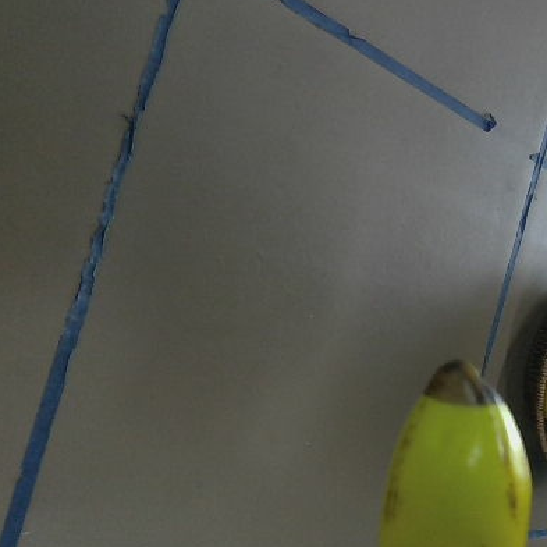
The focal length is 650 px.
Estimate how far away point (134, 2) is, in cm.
34.7
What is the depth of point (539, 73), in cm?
61.3
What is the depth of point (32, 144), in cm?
32.4
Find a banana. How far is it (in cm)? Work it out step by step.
Location: (458, 494)
Edge pixels: (390, 471), (531, 482)
Span in pixels = sqrt((531 - 390)**2 + (482 - 471)**2) = 141 px
Actual span ~ 3.1 cm
Depth = focal length * actual span / span in pixels = 650 * 3.1 / 141 = 14.3 cm
